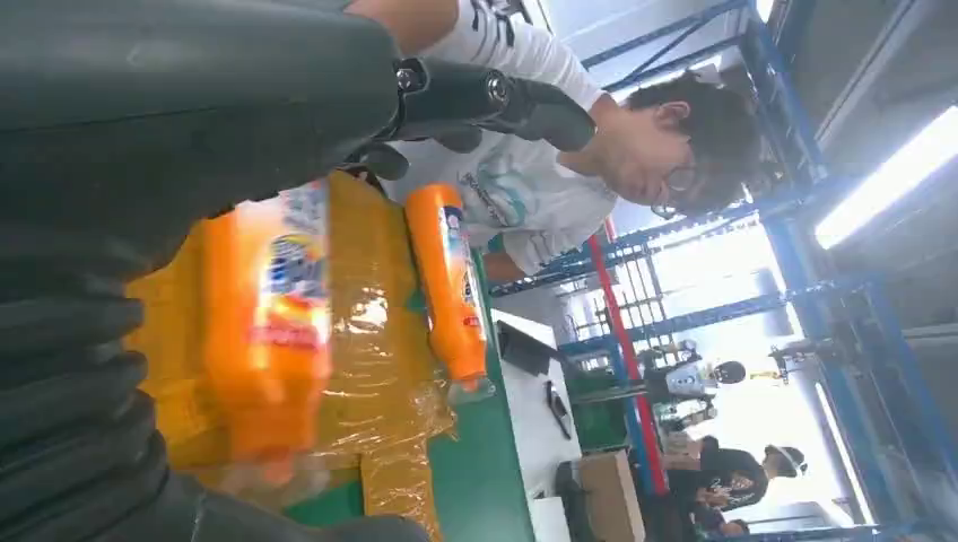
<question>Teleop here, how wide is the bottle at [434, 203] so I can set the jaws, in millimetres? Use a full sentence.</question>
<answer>Edge to edge, the bottle at [434, 203] spans 68 millimetres.</answer>
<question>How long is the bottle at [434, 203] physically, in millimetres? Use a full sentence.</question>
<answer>The overall length of the bottle at [434, 203] works out to 276 millimetres.</answer>
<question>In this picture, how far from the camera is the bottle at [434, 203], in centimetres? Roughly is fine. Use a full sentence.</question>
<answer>Along the camera's viewing axis, the bottle at [434, 203] is 62 centimetres out.</answer>
